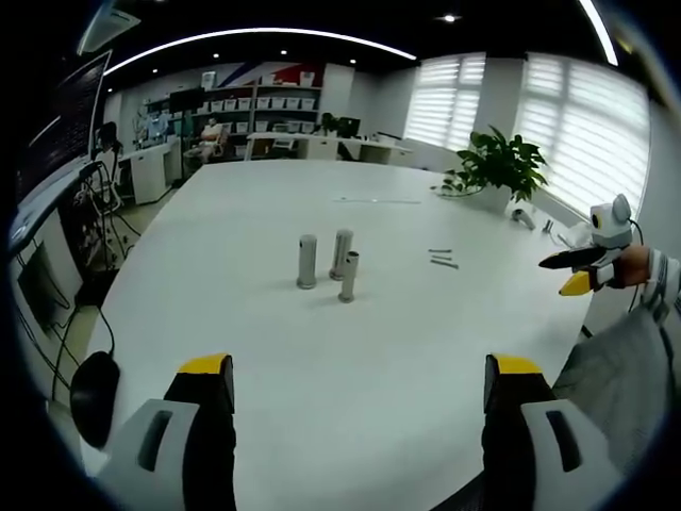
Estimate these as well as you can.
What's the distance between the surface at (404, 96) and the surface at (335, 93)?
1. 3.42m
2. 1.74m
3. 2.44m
2
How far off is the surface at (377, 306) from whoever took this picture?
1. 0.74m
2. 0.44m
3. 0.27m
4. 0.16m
3
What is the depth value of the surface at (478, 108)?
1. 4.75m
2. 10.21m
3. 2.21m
3
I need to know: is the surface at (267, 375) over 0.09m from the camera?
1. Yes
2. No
1
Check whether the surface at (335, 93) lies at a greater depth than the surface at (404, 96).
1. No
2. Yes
2
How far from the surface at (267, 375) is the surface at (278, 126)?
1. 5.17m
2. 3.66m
1
